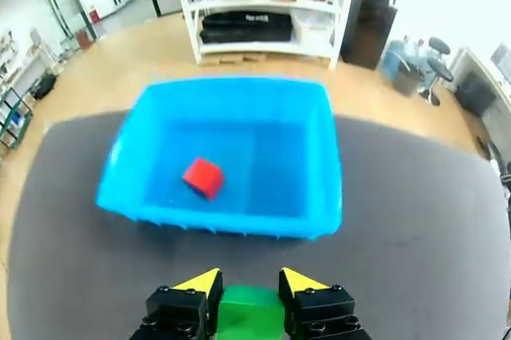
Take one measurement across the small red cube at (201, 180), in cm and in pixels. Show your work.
Actual size ≈ 3.3 cm
Opposite edges: (195, 190), (214, 164)
Apparent size = √((214 - 195)² + (190 - 164)²) = 32 px
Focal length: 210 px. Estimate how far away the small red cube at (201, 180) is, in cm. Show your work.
Depth = focal length × actual size / apparent size = 210 × 3.3 / 32 = 21.7 cm
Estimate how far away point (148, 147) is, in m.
0.242
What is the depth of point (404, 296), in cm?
18.8
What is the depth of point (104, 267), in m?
0.206
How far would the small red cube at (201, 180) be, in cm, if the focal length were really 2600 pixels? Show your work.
Depth = focal length × actual size / apparent size = 2600 × 3.3 / 32 = 268.1 cm
